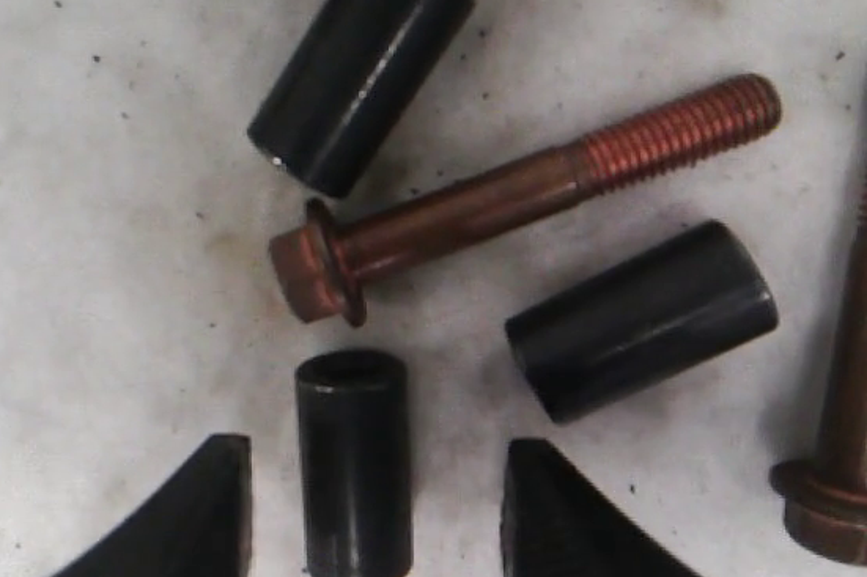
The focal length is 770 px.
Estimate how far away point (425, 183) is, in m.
0.121
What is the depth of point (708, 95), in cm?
10.9
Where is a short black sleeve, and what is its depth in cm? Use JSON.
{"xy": [351, 467], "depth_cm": 11.9}
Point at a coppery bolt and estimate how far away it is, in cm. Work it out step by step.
Position in the image: (521, 200)
Edge pixels: (278, 279), (755, 139)
Size in pixels = √((755 - 278)² + (279 - 139)²) = 497 px
Actual size ≈ 7.1 cm
Distance from the camera = focal length × actual size / size in pixels = 770 × 7.1 / 497 = 11.0 cm
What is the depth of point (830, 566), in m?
0.129
